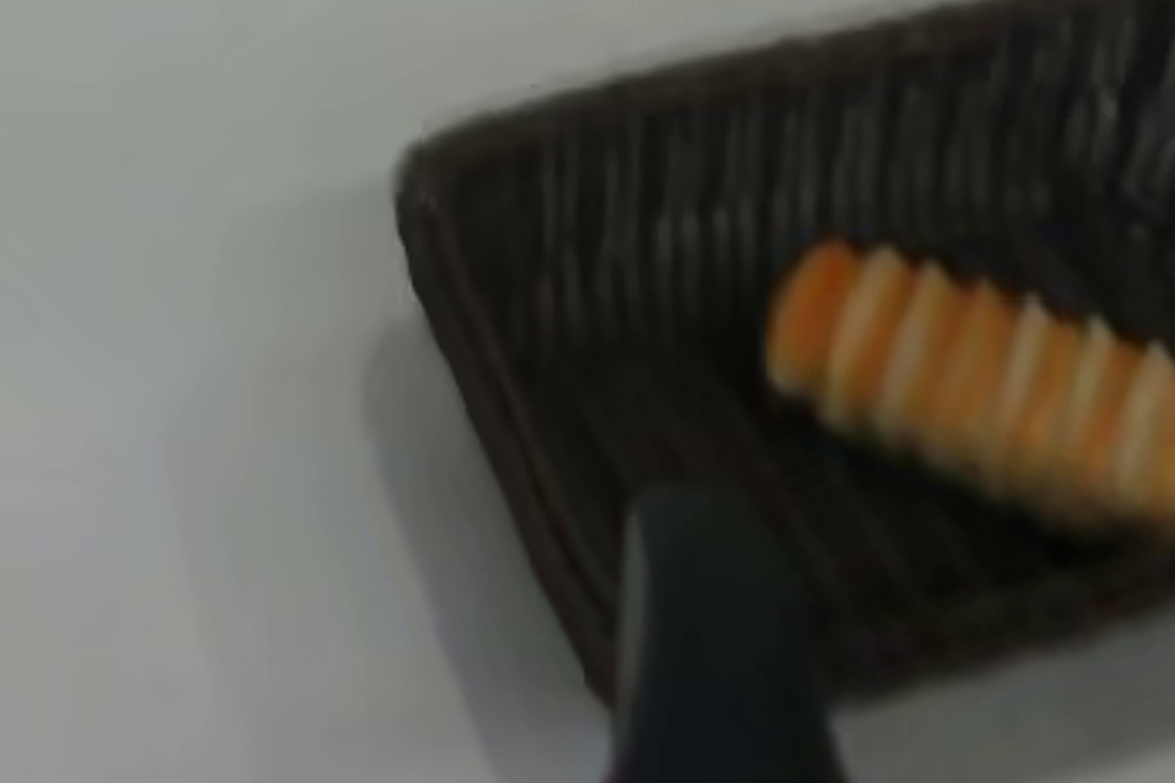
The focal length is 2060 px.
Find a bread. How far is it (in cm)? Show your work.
Pixel: (1028, 396)
Edges: (990, 496), (1061, 314)
Span in the image = √((1061 − 990)² + (496 − 314)²) = 195 px
True span ≈ 5.9 cm
Distance = focal length × true span / span in the image = 2060 × 5.9 / 195 = 62.3 cm
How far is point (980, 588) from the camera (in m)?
0.61
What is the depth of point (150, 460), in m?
0.66
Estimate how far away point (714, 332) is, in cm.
67.0
